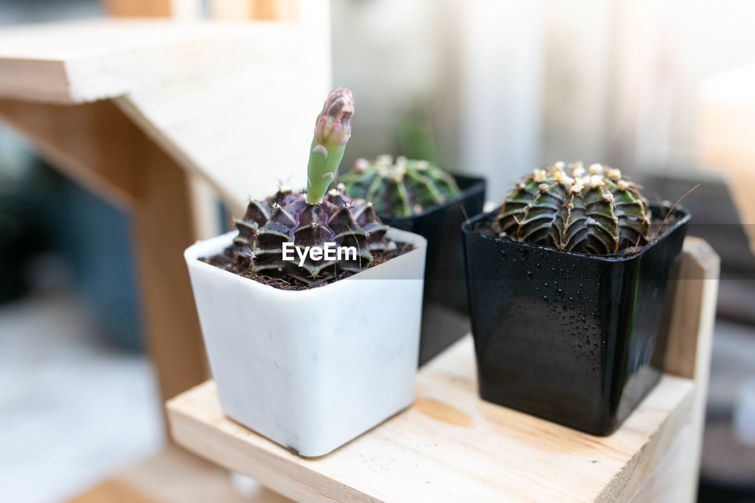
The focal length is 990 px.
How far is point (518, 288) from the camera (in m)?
0.341
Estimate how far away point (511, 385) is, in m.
0.360
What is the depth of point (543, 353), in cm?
34.5
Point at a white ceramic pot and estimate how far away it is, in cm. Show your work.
Pixel: (312, 347)
Opposite edges: (206, 347), (417, 349)
Apparent span = sqrt((417 - 206)^2 + (349 - 347)^2) = 211 px
Actual span: about 7.1 cm
Depth = focal length * actual span / apparent span = 990 * 7.1 / 211 = 33.3 cm
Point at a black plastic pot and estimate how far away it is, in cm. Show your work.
Pixel: (568, 323)
Opposite edges: (471, 316), (663, 332)
Apparent span = sqrt((663 - 471)^2 + (332 - 316)^2) = 193 px
Actual span: about 6.7 cm
Depth = focal length * actual span / apparent span = 990 * 6.7 / 193 = 34.4 cm
